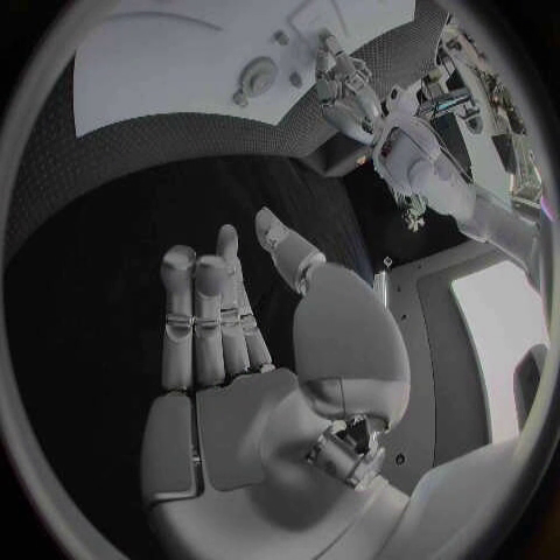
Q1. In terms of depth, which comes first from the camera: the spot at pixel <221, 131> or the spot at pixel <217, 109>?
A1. The spot at pixel <217, 109>

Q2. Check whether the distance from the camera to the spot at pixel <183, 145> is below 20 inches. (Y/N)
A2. Y

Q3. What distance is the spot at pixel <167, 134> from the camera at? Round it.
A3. 7 inches

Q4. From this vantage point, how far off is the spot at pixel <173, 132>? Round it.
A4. 7 inches

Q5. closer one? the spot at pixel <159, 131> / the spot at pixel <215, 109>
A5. The spot at pixel <159, 131>

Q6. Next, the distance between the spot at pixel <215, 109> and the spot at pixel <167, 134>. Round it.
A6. 3 inches

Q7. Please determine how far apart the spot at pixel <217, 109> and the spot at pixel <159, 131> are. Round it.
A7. 4 inches

